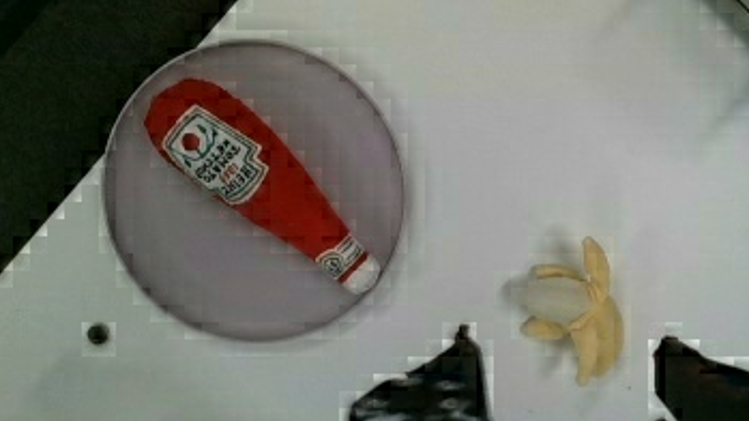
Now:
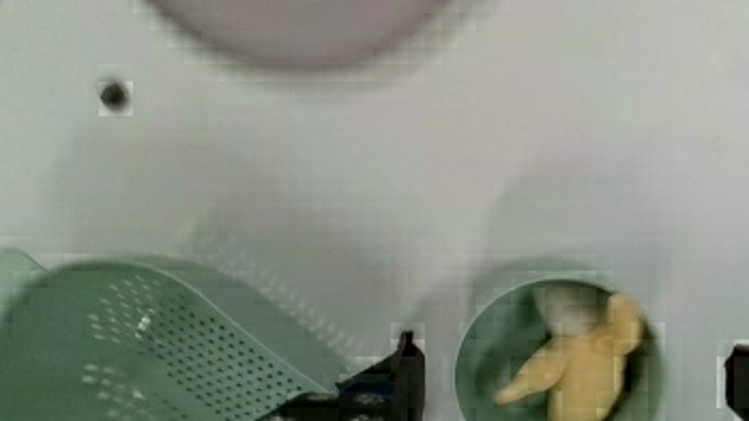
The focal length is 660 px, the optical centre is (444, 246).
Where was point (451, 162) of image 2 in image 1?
out of view
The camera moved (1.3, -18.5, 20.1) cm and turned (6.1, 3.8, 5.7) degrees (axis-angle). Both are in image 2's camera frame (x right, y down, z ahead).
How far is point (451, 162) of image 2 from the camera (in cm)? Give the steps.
In image 1: out of view, so can't triangulate
Depth ≈ 38.4 cm
